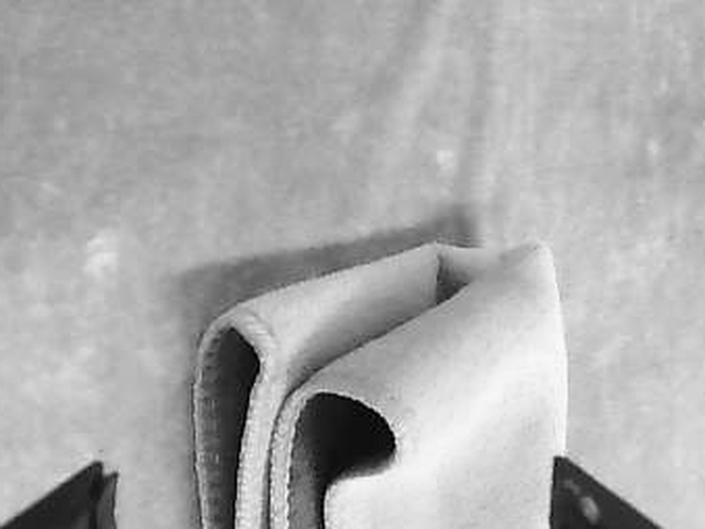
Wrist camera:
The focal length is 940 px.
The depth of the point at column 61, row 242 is 219 mm.
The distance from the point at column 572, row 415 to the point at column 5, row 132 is 241 mm.
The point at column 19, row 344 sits 214 mm from the camera.
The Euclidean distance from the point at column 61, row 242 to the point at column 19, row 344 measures 25 mm.
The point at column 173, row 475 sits 243 mm from the camera.
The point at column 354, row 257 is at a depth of 282 mm.
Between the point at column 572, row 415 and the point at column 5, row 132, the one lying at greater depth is the point at column 572, row 415.
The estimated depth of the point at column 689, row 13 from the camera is 405 mm.
